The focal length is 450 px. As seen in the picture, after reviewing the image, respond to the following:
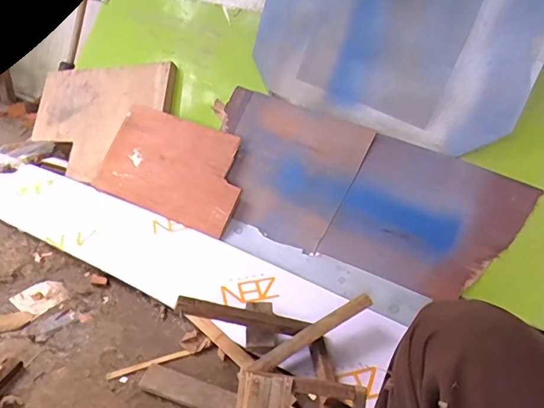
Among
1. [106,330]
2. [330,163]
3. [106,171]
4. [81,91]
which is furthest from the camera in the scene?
[81,91]

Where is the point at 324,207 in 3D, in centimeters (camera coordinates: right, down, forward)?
(14.4, 0.9, 124.3)

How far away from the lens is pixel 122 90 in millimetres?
1524

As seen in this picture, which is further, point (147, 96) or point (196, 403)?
point (147, 96)

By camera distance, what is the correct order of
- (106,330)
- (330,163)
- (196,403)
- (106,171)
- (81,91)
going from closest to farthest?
(196,403) → (106,330) → (330,163) → (106,171) → (81,91)

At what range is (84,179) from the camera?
1.49m

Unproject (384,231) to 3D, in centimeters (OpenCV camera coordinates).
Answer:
(29.8, 7.3, 120.0)

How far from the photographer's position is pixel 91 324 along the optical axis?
1.07 meters

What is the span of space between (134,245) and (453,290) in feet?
2.84

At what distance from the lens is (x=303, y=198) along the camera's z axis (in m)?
1.26

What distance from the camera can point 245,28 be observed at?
138.0 cm

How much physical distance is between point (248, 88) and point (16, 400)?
98.3cm

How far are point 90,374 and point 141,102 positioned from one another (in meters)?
0.88

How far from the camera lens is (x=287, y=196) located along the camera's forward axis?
127.8 cm

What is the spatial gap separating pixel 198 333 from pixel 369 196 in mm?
564

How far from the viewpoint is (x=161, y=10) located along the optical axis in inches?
59.09

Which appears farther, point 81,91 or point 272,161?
point 81,91

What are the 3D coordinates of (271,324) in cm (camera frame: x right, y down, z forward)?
(-0.2, 26.0, 97.2)

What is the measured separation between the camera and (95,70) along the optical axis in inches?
62.07

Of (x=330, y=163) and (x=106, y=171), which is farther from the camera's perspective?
(x=106, y=171)

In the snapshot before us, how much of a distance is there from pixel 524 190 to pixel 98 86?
4.480 ft

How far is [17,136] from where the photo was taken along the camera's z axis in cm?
186.4

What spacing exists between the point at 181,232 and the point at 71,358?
0.42 m
